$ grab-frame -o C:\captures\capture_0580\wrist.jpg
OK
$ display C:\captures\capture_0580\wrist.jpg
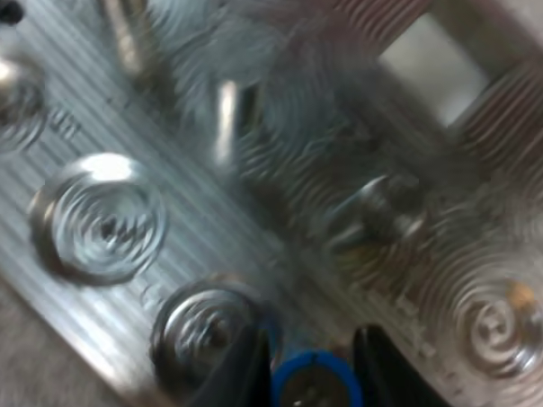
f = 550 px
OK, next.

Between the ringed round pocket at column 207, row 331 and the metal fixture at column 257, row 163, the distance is 6 centimetres.
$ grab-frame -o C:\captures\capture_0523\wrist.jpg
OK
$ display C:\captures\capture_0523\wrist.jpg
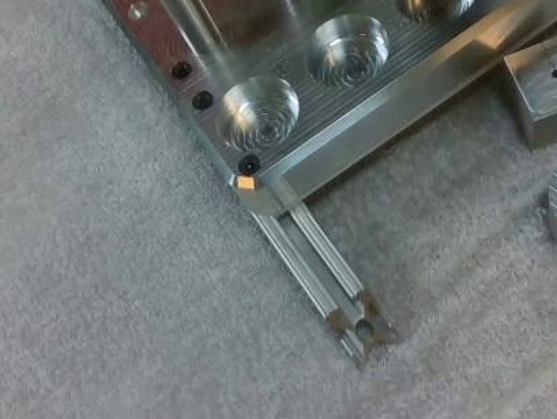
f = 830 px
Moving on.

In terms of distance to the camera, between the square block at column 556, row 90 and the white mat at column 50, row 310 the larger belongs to the white mat.
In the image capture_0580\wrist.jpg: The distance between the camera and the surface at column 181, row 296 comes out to 17 centimetres.
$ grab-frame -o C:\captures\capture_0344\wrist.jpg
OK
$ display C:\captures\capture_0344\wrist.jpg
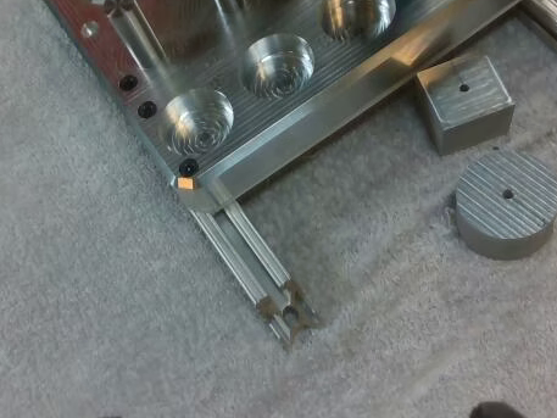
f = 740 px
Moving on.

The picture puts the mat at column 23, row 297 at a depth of 44 centimetres.
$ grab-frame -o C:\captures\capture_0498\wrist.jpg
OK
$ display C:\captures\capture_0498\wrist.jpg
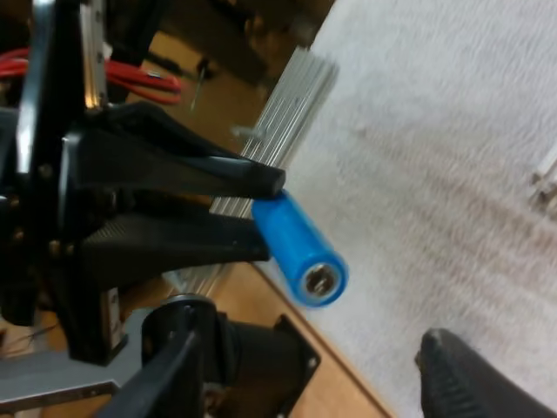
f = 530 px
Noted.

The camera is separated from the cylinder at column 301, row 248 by 16 centimetres.
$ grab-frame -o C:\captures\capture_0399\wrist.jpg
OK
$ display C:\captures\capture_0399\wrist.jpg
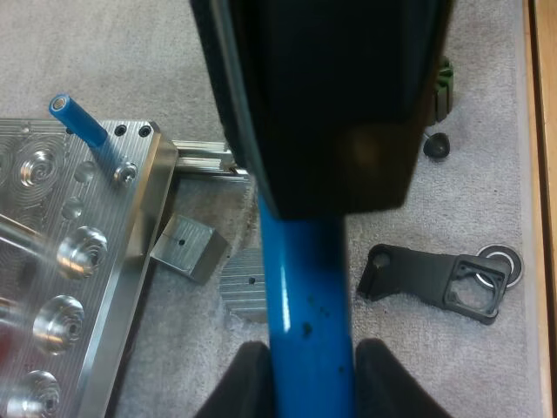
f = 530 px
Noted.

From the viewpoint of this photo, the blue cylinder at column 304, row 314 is 9 centimetres away.
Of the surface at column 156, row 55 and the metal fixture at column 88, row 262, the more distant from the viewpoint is the surface at column 156, row 55.
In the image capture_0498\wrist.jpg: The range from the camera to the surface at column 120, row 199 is 22 centimetres.
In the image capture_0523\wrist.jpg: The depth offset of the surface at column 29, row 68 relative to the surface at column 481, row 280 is 14 centimetres.
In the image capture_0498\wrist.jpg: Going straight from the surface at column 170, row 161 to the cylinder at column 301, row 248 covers 7 centimetres.
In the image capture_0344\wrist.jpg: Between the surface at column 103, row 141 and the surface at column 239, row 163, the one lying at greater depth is the surface at column 103, row 141.
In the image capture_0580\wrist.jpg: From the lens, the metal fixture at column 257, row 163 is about 18 centimetres away.
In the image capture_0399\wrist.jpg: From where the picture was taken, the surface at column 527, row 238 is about 36 centimetres away.
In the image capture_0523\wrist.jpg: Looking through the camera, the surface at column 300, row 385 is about 39 centimetres away.
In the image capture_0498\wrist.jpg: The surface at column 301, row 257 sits 16 centimetres from the camera.
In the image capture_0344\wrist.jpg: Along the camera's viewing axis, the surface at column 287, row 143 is 40 centimetres out.
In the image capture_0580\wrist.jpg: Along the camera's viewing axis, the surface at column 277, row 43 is 19 centimetres out.
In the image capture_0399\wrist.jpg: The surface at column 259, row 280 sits 37 centimetres from the camera.
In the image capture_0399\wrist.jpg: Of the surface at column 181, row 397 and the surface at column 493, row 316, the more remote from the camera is the surface at column 181, row 397.
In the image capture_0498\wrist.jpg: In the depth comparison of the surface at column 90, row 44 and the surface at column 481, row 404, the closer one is the surface at column 481, row 404.
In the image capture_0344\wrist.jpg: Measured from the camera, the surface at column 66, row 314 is 43 centimetres away.
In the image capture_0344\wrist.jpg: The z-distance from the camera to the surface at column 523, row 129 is 42 centimetres.
